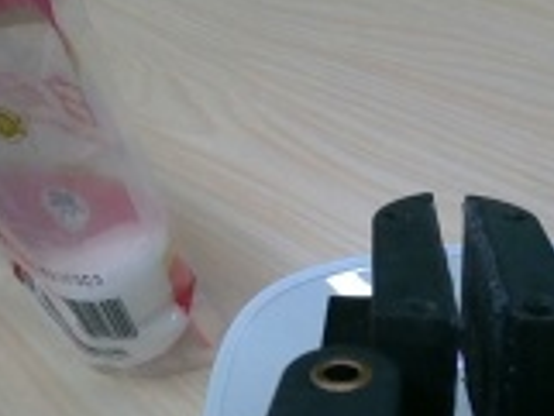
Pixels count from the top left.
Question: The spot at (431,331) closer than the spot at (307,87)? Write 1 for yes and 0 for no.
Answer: 1

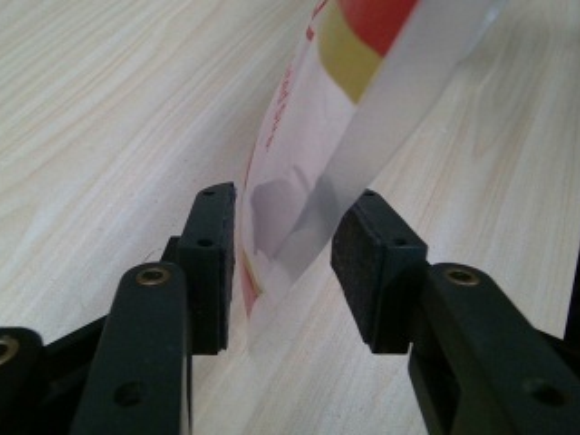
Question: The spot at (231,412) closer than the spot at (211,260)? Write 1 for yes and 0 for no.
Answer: 0

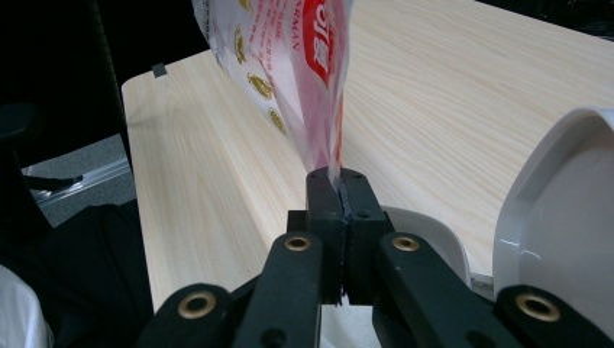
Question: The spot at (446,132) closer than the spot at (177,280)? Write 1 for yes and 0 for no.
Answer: 0

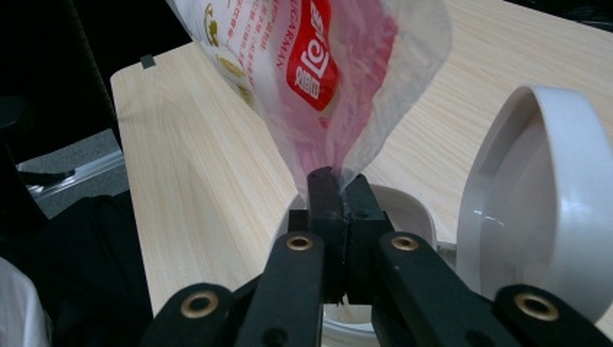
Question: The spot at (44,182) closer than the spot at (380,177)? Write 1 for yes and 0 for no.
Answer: 0

